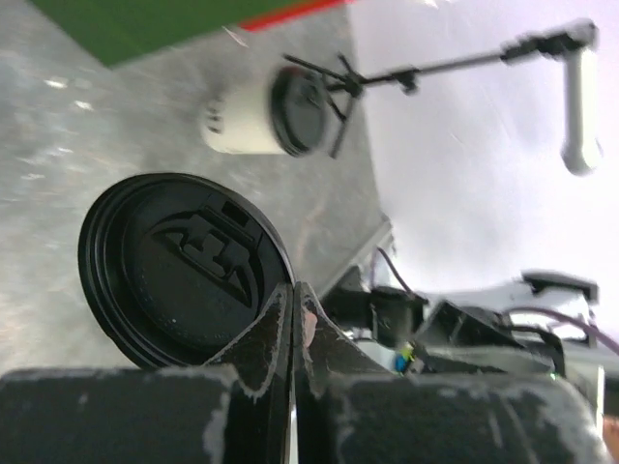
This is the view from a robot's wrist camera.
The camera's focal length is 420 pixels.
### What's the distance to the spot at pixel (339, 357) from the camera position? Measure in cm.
7.9

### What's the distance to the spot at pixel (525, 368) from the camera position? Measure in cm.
32.6

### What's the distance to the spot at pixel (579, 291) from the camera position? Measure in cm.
61.3

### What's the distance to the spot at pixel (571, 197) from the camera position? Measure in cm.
75.6

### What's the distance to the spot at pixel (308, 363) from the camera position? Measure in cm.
7.4

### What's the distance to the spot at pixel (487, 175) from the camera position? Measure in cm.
80.5

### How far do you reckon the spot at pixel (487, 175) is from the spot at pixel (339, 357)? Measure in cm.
81.0

